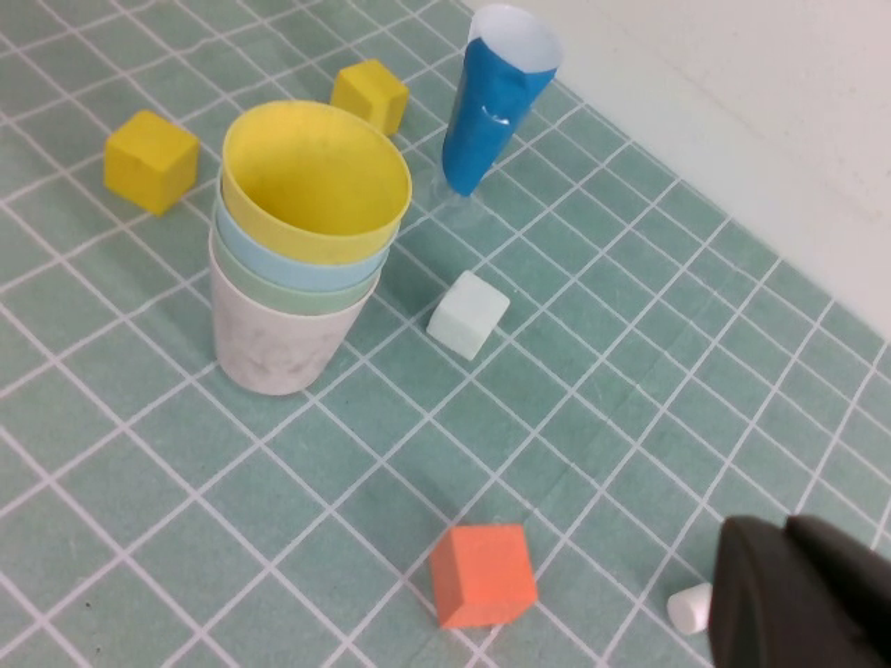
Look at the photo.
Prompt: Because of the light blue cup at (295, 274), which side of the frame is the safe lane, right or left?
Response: right

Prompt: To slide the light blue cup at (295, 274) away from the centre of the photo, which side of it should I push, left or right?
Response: right

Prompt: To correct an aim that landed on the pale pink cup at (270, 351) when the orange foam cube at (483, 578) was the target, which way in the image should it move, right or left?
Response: right

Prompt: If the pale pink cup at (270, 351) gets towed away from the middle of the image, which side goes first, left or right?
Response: left

